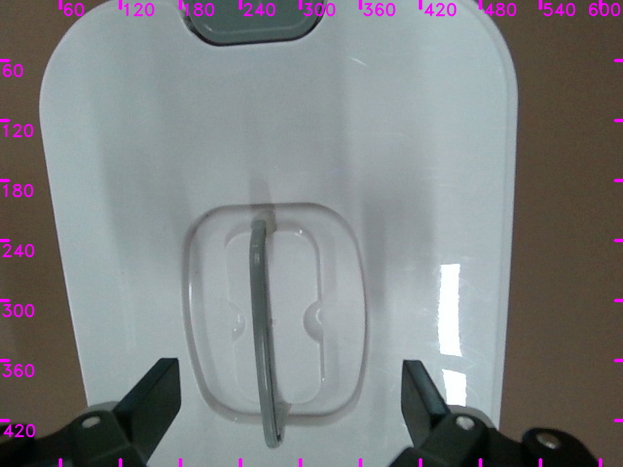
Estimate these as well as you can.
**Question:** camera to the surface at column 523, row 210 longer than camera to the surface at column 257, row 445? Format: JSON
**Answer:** {"result": false}

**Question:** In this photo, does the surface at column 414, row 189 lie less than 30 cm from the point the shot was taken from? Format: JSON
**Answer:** {"result": true}

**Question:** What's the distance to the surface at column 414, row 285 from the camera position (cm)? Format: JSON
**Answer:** {"result_cm": 18.9}

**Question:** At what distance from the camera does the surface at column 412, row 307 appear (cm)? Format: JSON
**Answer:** {"result_cm": 19.1}

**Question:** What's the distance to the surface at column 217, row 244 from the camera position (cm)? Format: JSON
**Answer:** {"result_cm": 19.5}

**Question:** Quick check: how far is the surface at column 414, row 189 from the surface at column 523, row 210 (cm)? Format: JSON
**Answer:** {"result_cm": 5.7}

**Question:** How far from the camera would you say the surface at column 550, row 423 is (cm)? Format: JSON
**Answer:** {"result_cm": 21.1}

